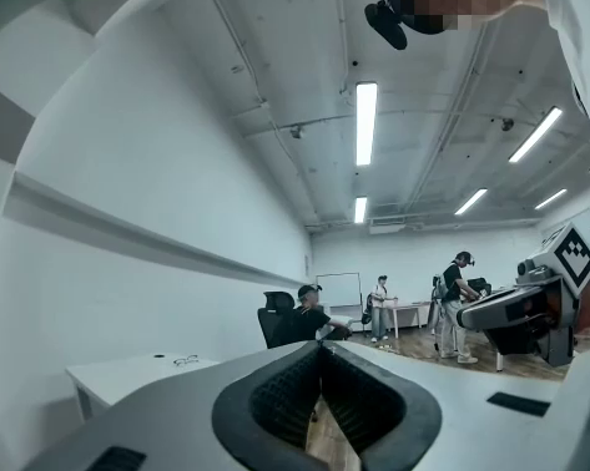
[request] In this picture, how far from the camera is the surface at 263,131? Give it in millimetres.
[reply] 2267mm
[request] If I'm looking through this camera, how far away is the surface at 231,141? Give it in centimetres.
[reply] 206.2cm
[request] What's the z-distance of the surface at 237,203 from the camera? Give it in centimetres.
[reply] 214.2cm
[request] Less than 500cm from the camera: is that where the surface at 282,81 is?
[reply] Yes
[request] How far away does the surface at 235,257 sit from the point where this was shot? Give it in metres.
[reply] 1.992m
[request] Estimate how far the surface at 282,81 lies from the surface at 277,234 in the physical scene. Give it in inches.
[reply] 88.0in
